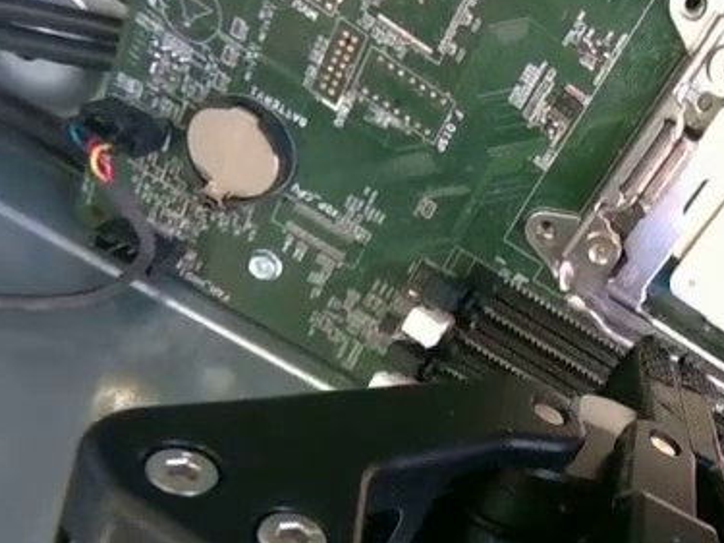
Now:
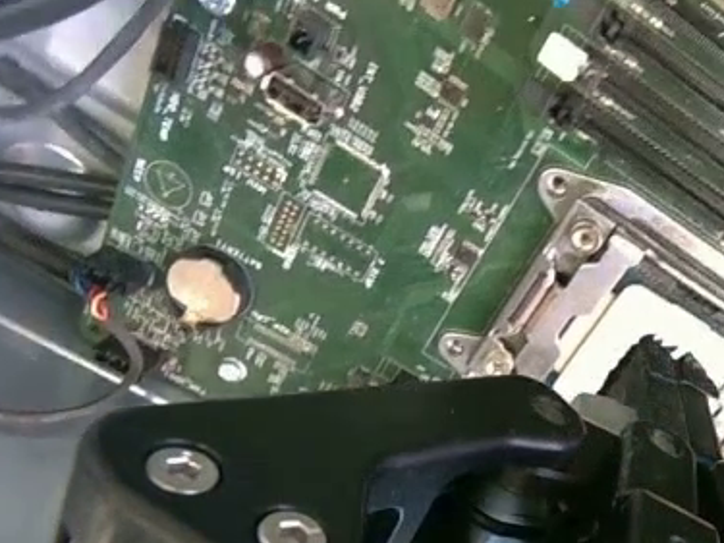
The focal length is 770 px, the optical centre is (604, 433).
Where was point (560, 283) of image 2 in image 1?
[691, 135]
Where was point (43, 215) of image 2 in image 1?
[31, 67]
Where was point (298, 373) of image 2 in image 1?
[346, 270]
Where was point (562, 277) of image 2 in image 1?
[694, 127]
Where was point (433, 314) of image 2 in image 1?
[521, 186]
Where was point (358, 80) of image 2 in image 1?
out of view
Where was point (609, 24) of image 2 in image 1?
out of view
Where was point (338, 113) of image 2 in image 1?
out of view
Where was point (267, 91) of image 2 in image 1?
out of view
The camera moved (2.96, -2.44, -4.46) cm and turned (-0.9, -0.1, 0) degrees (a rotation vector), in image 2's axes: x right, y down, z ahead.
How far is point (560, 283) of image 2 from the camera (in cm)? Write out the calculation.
In image 1: (691, 135)
Lens distortion: small
Corrected for the turn = (691, 135) rotated by (0.9, 0.1, 0) degrees = (693, 121)
Shift in y = 121 - 283 = -162 px
Pixels from centre = 121 - 433 = -312 px
Depth = (focal length × move down - pixels from centre × move ahead) / shift = (770 × (-2.44) - (-312) × (-4.46)) / (-162) = (-1878.8 - 1391.52) / (-162) = -3270.32 / (-162) = 20.2 cm
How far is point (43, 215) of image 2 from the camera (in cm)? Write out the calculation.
In image 1: (31, 67)
Lens distortion: too large to triangulate
Depth by eye ≈ 22.1 cm
